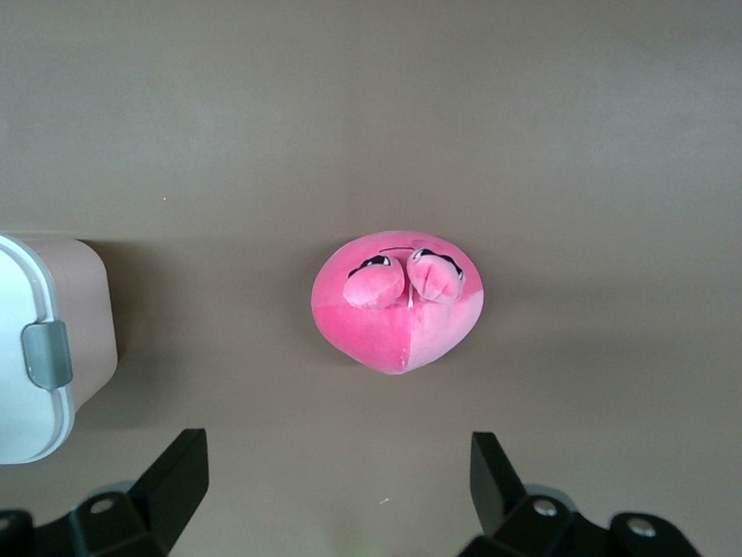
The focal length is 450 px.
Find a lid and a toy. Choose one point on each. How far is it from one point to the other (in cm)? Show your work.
Lid: at (37, 409), depth: about 42.9 cm
Toy: at (398, 296), depth: about 39.3 cm
Offset across the image: about 36.3 cm
Depth offset = 42.9 - 39.3 = 3.6 cm
Straight-line distance = sqrt(offset across the image^2 + depth offset^2) = sqrt(36.3^2 + 3.6^2) = 36.5 cm
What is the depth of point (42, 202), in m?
0.543
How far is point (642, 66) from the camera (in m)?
0.513
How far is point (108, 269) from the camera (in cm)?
55.9
